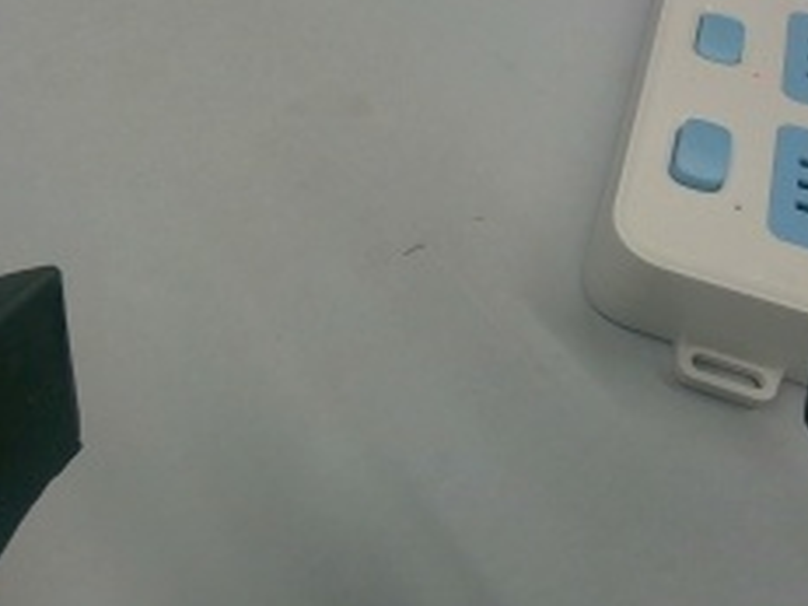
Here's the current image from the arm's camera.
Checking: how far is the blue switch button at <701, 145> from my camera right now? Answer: Around 0.17 meters.
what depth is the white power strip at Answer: Around 0.17 meters.
